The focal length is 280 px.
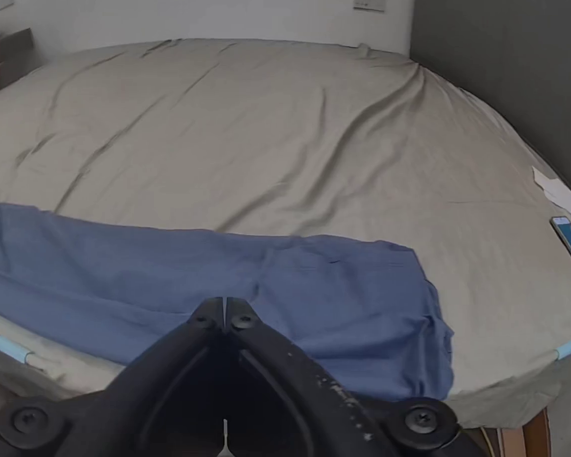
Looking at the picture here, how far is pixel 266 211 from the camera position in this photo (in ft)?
1.223

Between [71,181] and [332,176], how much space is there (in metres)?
0.426

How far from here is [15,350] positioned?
0.183 m

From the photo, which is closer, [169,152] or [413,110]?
[169,152]

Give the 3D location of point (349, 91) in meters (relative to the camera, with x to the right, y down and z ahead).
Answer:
(0.190, -0.370, 0.724)

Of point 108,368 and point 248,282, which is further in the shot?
point 248,282

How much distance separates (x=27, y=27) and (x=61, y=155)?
5.170 feet

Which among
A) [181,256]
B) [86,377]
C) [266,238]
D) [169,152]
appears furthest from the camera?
[169,152]

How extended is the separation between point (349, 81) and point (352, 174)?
0.501 meters

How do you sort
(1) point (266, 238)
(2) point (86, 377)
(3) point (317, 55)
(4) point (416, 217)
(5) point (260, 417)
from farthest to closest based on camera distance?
(3) point (317, 55) → (4) point (416, 217) → (1) point (266, 238) → (2) point (86, 377) → (5) point (260, 417)

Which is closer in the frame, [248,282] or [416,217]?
[248,282]

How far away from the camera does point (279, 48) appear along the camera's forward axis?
1057mm

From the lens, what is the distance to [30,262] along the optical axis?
0.832ft

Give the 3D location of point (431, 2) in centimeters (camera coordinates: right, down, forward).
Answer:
(73.1, -95.7, 91.6)

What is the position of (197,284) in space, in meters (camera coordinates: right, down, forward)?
(-0.086, 0.059, 0.277)

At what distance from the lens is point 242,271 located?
29.4cm

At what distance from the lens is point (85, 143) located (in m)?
0.447

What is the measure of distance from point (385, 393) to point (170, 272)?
0.792 feet

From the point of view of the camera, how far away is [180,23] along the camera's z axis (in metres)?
1.092

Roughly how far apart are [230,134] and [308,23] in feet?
3.529

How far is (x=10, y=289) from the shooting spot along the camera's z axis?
8.69 inches

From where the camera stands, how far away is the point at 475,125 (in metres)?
0.665

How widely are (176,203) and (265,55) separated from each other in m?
0.854
